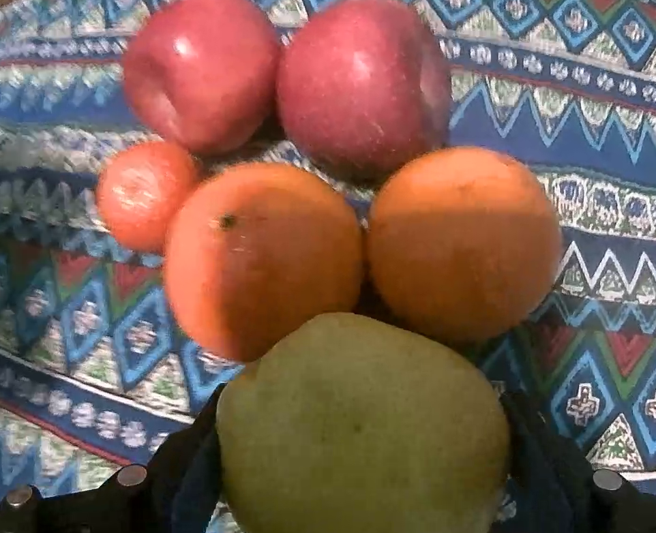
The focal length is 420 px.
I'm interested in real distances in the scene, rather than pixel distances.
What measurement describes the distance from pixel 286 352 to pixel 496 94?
0.529ft

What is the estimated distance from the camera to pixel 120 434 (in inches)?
5.78

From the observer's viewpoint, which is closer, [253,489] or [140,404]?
[253,489]

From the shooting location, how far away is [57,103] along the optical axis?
209mm

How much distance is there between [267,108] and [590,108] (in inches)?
6.09

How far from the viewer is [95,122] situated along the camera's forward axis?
20.3 centimetres

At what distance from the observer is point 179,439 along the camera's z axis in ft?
0.291

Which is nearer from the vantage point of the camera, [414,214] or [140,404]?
[414,214]

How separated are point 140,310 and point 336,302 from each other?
97 millimetres

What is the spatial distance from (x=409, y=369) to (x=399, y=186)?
2.33 inches

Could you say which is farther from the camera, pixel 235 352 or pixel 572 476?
pixel 235 352

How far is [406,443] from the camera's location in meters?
0.078

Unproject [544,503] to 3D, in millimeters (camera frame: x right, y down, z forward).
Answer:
(44, 50, 69)

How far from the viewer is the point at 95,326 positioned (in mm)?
168

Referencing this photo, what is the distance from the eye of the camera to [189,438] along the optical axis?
0.089 metres

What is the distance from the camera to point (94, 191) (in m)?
0.191

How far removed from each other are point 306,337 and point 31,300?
16.6cm

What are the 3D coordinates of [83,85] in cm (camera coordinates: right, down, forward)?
(-15.3, -11.2, 21.2)

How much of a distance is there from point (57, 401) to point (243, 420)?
0.412ft

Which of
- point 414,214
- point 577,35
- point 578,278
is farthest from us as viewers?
point 577,35

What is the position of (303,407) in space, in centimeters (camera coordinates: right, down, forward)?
(-0.5, 2.9, 8.3)

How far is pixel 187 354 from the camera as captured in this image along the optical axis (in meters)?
0.159

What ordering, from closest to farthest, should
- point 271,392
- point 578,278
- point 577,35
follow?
point 271,392 → point 578,278 → point 577,35
